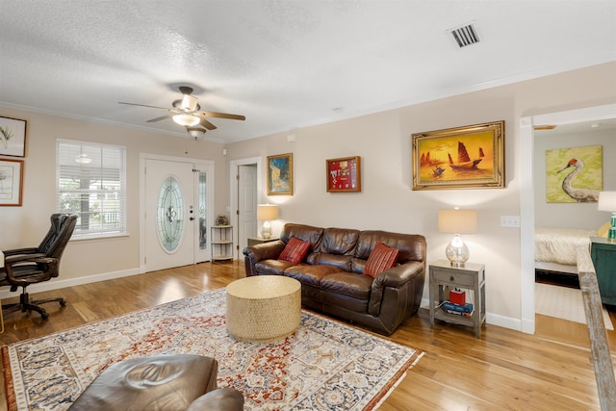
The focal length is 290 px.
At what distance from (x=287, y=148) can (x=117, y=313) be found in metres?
3.39

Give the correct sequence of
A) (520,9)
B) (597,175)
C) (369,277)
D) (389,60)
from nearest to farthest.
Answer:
(520,9) → (389,60) → (369,277) → (597,175)

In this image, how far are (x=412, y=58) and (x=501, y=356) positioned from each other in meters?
2.68

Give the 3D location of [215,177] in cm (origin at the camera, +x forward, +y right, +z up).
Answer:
(610, -197, 59)

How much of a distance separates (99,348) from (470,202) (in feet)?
12.8

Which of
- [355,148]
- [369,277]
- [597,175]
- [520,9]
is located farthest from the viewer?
[597,175]

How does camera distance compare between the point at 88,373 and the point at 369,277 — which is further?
the point at 369,277

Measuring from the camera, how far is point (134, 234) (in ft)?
16.4

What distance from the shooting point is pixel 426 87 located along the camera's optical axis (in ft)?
10.6

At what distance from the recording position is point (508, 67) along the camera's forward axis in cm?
274

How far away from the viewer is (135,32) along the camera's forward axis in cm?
217

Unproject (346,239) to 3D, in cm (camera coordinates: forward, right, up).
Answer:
(388, 53, -45)

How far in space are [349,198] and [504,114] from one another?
2.07m

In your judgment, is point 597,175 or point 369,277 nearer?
point 369,277

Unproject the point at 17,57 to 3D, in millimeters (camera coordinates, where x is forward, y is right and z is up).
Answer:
(2564, -2584, 1320)

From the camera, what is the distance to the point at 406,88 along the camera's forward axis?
3254mm

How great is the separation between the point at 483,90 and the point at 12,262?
5305 millimetres

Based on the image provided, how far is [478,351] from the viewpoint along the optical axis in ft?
8.14

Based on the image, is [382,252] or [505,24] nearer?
[505,24]

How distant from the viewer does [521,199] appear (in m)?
2.88

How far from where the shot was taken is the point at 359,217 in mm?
4113

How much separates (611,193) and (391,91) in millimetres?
3095

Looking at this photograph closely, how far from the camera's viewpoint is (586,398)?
1.88 metres
